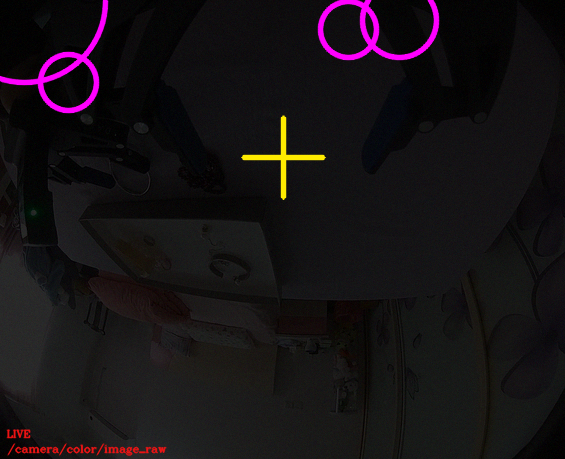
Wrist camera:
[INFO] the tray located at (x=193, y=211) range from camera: 21.3 cm
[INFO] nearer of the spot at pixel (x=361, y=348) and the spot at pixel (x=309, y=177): the spot at pixel (x=309, y=177)
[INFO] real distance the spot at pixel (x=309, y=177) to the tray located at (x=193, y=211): 12.3 cm
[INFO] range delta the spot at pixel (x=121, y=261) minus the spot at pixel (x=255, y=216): 14.5 cm
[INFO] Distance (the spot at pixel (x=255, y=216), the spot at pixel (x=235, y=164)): 5.3 cm
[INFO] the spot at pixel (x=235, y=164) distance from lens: 19.4 cm
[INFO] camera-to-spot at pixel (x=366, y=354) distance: 172.1 cm
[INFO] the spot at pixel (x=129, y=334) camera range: 210.5 cm
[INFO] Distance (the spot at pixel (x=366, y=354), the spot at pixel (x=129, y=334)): 290.6 cm
